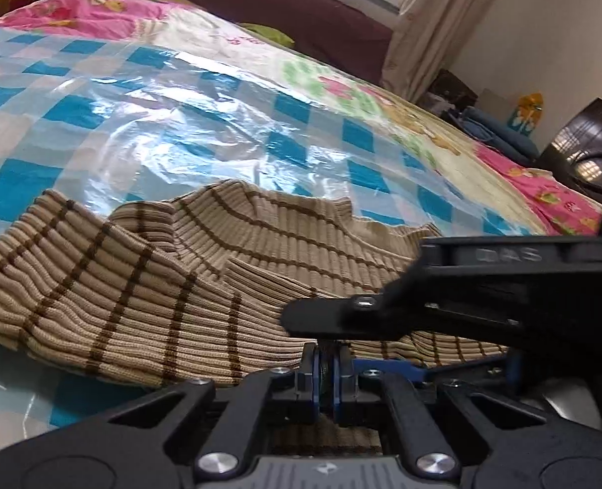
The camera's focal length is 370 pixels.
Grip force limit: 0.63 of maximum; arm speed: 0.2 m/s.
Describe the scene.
A black gripper reaches over a tan ribbed garment with dark brown stripes, lying on a shiny blue and white checked plastic sheet. Behind it is bedding with a pink, cream and green floral pattern. A curtain, a pale wall and a few items, including a small orange one, are in the background.
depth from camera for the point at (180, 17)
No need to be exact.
roughly 32 in
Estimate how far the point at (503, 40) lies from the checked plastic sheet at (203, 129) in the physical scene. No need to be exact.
roughly 97 in
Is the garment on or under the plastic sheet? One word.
On
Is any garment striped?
Yes, the brown one is.
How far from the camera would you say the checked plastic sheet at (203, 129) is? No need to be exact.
roughly 15 in
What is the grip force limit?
The grip force limit is 0.63 of maximum.
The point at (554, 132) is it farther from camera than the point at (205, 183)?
yes
